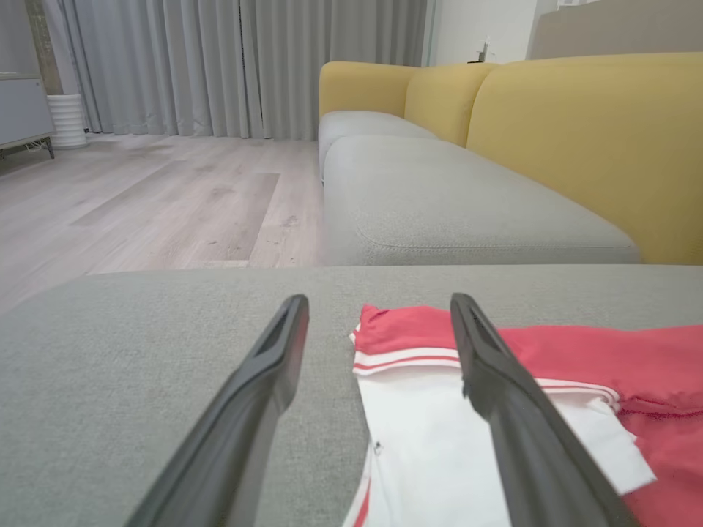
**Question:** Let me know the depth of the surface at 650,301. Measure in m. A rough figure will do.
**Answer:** Approximately 0.33 meters

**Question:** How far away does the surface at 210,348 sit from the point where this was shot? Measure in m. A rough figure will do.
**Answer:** Approximately 0.27 meters

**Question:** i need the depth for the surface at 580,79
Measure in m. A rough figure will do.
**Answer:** Approximately 0.86 meters

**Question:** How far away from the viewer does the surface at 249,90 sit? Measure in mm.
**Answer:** Approximately 3321 millimeters

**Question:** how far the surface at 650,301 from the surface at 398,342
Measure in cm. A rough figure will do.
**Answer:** Approximately 29 centimeters

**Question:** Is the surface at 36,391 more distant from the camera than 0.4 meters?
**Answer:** No

